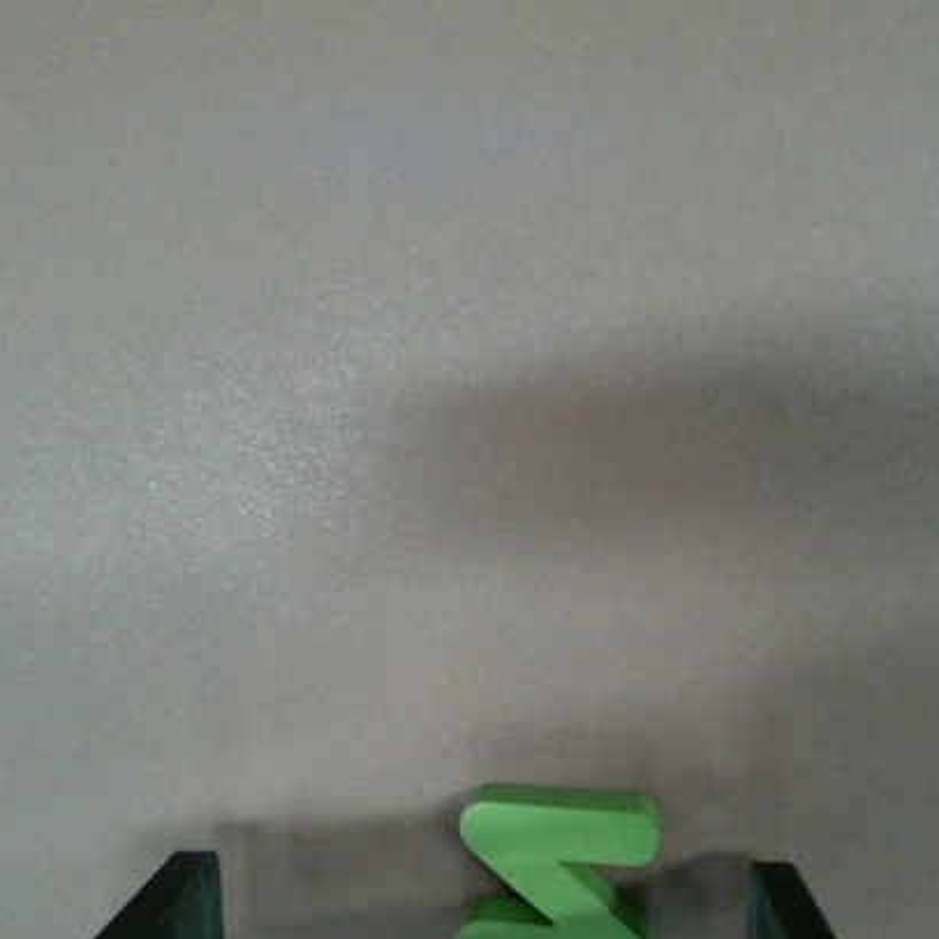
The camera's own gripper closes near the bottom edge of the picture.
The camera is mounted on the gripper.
Operator: fingers to the green letter seen at [567, 926] how far
Robot: approximately 2.2 cm
